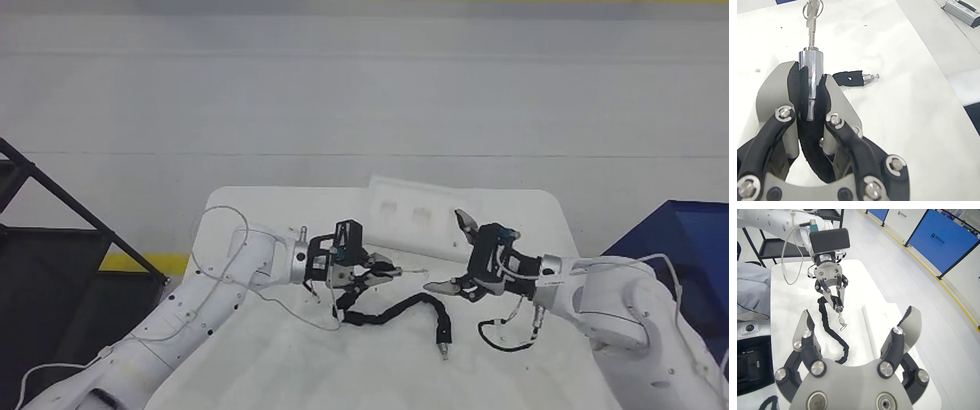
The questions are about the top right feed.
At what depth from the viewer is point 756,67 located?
0.344 metres

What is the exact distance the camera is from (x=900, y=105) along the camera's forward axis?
0.348 meters

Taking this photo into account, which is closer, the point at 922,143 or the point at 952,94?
the point at 922,143

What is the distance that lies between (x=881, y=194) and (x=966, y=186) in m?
0.281

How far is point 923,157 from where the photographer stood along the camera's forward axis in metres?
0.306

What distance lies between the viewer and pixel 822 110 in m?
0.113

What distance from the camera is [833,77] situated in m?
0.367

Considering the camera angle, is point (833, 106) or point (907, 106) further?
point (907, 106)

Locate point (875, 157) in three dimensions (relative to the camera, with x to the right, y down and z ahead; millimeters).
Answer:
(7, 25, 81)

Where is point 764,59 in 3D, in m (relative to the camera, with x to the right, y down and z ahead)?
(-0.226, -0.099, 0.361)

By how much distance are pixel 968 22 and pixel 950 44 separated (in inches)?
10.39

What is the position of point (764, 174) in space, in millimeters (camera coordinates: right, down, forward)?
(-37, 31, 64)

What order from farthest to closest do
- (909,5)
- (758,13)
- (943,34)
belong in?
1. (909,5)
2. (943,34)
3. (758,13)

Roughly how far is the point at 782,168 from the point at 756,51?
17.59 inches

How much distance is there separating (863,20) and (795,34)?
0.201m

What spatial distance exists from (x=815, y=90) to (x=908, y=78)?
29.6 cm

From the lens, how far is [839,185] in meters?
0.067

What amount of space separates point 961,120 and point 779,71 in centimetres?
32.9

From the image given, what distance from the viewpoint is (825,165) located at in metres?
0.113

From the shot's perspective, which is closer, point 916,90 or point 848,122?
point 848,122

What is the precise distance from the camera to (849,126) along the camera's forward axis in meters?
0.091

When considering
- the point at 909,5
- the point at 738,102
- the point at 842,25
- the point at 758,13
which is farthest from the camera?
the point at 909,5

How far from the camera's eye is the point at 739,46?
419 millimetres
